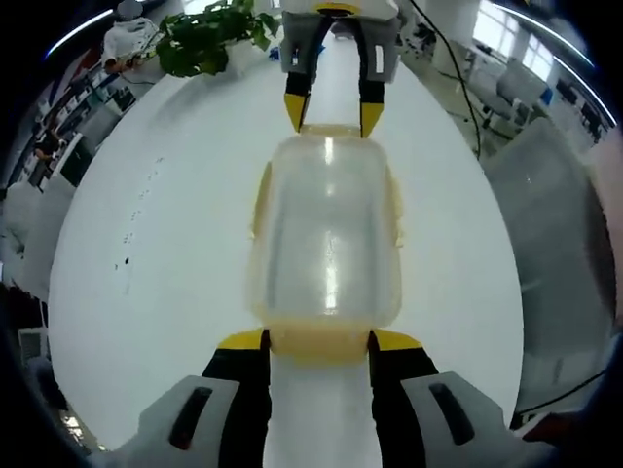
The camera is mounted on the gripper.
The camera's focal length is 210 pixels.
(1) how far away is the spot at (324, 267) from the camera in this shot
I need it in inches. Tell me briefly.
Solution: Around 7.8 inches.
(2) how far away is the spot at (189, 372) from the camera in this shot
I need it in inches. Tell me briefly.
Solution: 6.3 inches.
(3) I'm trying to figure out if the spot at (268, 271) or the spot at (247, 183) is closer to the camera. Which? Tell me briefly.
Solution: The spot at (268, 271), I think.
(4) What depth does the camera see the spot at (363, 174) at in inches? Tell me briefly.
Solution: Somewhere near 8.8 inches.
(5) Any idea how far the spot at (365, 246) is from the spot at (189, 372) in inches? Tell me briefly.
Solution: ~9.7 inches
